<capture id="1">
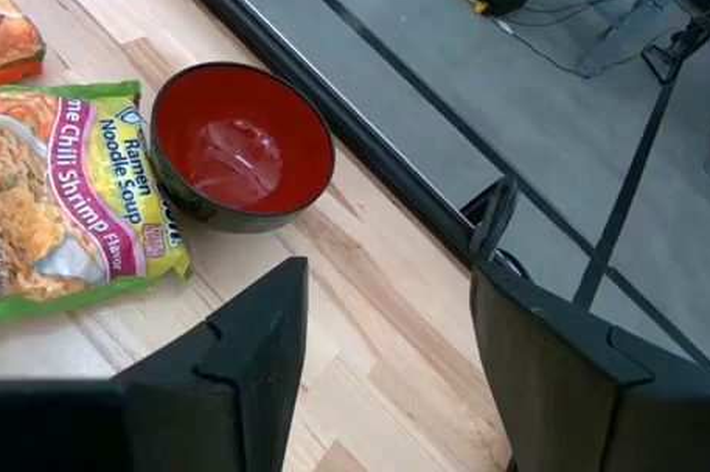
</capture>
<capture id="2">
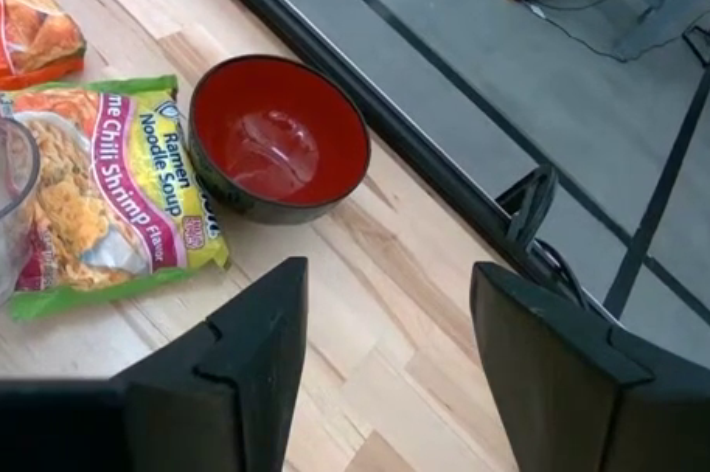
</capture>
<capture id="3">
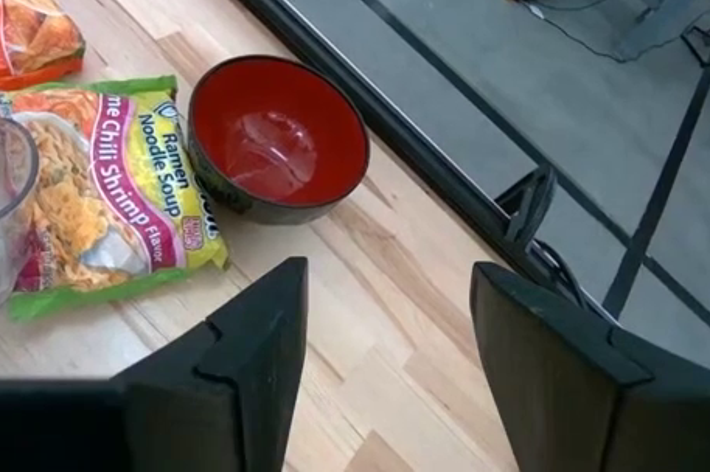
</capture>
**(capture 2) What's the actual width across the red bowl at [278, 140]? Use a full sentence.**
The breadth of the red bowl at [278, 140] is about 11.6 cm.

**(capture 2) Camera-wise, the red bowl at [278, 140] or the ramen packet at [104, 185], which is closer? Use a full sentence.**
From the camera's viewpoint, the closer of the red bowl at [278, 140] and the ramen packet at [104, 185] is the ramen packet.

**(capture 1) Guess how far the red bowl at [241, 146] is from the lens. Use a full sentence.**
The red bowl at [241, 146] appears at a camera distance of 33.7 cm.

